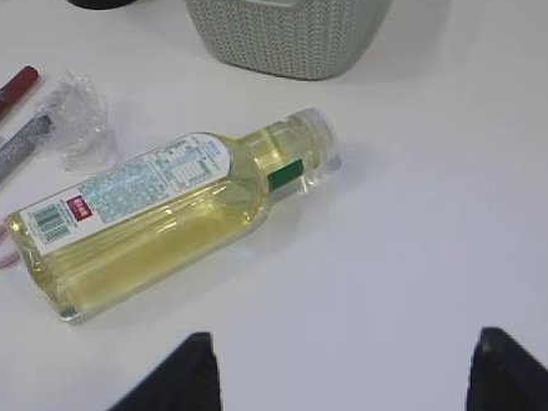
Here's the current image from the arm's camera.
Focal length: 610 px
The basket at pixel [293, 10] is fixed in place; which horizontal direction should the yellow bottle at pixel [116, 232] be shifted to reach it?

right

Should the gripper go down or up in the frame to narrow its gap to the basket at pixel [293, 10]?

up

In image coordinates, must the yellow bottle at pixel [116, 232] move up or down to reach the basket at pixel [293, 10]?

up

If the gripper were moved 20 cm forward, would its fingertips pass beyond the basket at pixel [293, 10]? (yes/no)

no

